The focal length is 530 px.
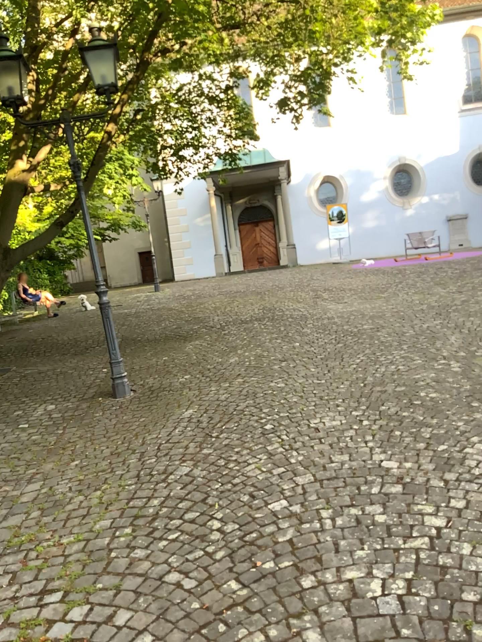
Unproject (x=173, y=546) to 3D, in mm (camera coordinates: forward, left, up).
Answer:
(2436, 306, -1069)

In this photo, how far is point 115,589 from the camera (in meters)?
2.19

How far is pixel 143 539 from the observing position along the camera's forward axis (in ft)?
8.34

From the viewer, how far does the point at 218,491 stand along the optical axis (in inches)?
115

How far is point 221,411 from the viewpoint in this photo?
443 cm

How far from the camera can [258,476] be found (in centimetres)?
304

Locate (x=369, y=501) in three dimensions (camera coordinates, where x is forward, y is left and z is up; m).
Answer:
(2.53, -0.62, -0.89)

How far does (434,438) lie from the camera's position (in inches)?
123

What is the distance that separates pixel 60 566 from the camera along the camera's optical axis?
243 centimetres

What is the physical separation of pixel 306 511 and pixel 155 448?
5.12ft

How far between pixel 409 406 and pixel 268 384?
1.54m

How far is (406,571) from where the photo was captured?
199 centimetres

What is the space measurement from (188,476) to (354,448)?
1011 mm

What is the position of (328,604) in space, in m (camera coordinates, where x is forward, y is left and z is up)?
(1.89, -0.32, -1.03)

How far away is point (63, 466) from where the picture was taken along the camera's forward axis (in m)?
3.75

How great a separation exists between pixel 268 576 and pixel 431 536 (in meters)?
0.69
